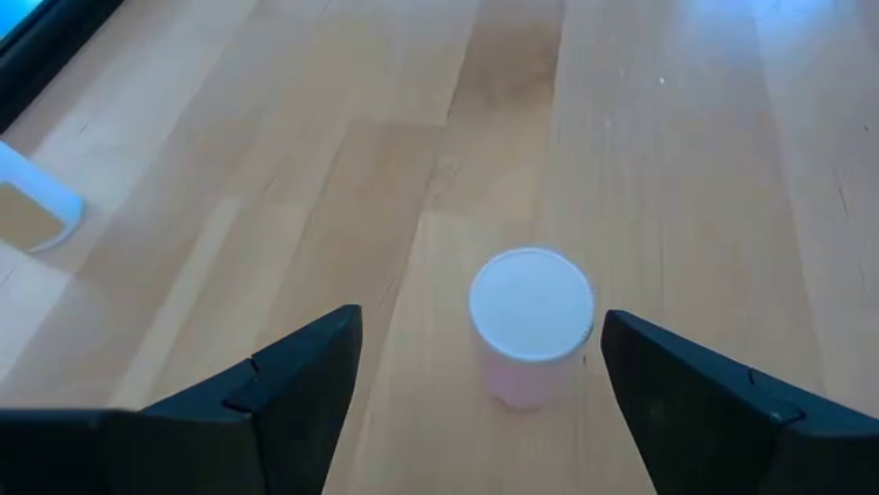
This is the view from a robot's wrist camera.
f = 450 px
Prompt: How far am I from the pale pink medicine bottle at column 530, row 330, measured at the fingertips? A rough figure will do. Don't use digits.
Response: two centimetres

